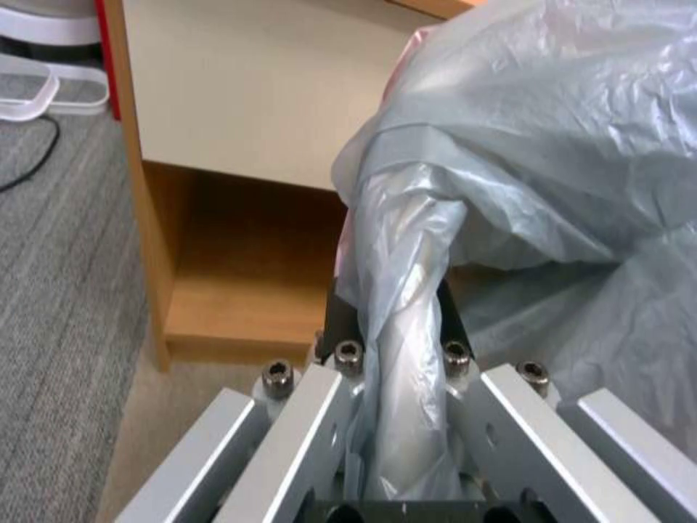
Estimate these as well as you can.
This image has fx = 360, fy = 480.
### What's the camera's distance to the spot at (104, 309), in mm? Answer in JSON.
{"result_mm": 538}

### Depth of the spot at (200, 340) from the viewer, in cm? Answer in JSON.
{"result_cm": 48.3}

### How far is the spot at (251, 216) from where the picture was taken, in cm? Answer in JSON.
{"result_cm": 62.9}

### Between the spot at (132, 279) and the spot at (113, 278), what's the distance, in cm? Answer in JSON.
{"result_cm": 2.7}

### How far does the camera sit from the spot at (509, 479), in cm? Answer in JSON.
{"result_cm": 8.1}

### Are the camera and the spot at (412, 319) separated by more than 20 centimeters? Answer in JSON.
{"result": false}

